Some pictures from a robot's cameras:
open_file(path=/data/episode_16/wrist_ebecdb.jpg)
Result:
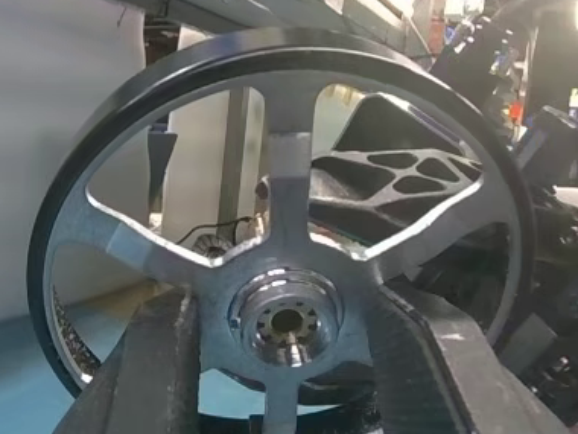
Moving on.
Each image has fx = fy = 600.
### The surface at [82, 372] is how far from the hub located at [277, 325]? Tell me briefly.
Estimated: 0.035 m.

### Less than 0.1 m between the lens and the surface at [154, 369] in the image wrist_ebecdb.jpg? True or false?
True

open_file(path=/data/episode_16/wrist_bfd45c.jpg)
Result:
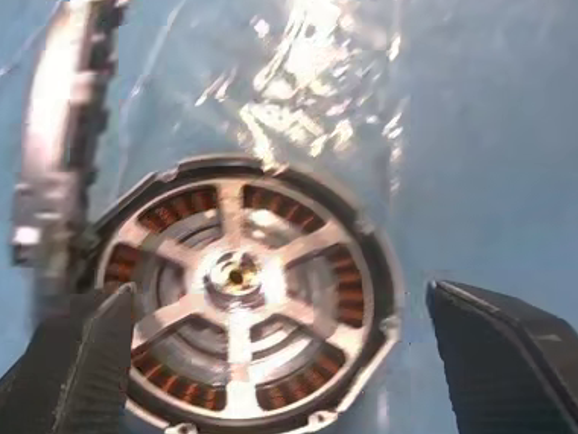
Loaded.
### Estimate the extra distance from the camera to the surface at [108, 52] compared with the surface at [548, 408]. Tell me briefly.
It's 0.059 m farther away.

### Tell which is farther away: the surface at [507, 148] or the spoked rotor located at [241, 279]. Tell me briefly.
The surface at [507, 148] is deeper.

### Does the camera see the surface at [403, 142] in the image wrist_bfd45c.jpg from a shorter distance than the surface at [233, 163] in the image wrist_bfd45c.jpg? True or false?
False

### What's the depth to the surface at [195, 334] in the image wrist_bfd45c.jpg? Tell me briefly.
About 0.164 m.

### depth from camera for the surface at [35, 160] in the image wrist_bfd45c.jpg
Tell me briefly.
Looks like 0.113 m.

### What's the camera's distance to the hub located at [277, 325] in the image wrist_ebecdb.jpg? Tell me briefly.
The camera is 0.108 m from the hub located at [277, 325] in the image wrist_ebecdb.jpg.

